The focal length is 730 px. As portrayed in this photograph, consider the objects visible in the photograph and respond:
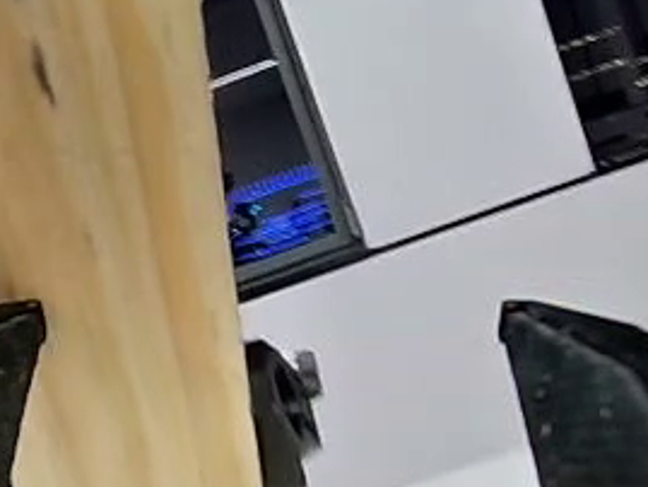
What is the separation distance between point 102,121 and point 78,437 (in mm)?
55

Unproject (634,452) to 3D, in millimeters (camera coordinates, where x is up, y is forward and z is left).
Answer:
(-20, 69, -29)

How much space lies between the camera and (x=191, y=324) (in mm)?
114

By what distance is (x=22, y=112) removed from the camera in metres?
0.096

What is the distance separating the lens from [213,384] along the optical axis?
0.123 metres

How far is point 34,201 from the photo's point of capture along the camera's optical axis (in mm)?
100

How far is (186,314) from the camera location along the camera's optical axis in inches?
4.46

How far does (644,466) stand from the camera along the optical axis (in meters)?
0.067

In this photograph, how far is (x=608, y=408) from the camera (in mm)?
74

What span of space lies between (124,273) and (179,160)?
19 millimetres

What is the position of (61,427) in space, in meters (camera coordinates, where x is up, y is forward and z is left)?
(-0.030, 0.118, 0.043)

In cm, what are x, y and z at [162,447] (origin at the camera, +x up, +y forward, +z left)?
(-3.5, 12.4, 2.8)

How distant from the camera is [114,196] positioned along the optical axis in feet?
0.336

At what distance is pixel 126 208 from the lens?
0.104m
